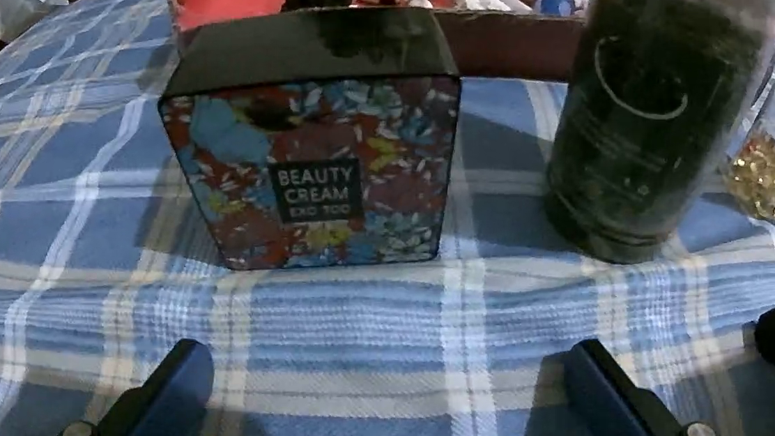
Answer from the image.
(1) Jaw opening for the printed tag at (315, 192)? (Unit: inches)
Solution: Roughly 0.9 inches.
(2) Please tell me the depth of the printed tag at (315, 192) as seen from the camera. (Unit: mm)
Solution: Roughly 108 millimeters.
